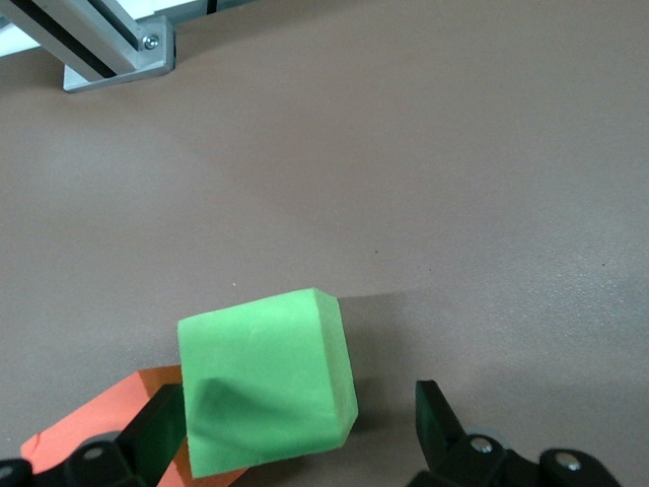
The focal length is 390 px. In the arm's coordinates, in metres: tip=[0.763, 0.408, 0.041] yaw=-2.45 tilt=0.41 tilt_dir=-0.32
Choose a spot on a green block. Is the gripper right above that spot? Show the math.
Green block: pixel (266, 380)
Going straight down, the gripper lands at: (301, 388)
Gap right in the picture ≈ -0.008 m
Gap up in the picture ≈ 0.004 m
Picture right, in the arm's axes = (cos(yaw), sin(yaw)) = (cos(-2.45), sin(-2.45)) = (-0.770, -0.638)
Picture up, in the arm's axes = (-sin(yaw), cos(yaw)) = (0.638, -0.770)
Move = gap right × picture right + gap up × picture up = -0.008 × (-0.770, -0.638) + 0.004 × (0.638, -0.770) = (0.009, 0.002) m
New position = tip + move = (0.763, 0.408) + (0.009, 0.002) = (0.772, 0.410) m
Length of the move = √(0.009² + 0.002²) = 0.009 m
Lined up (within 0.02 m)? 0.009 < 0.02, so yes
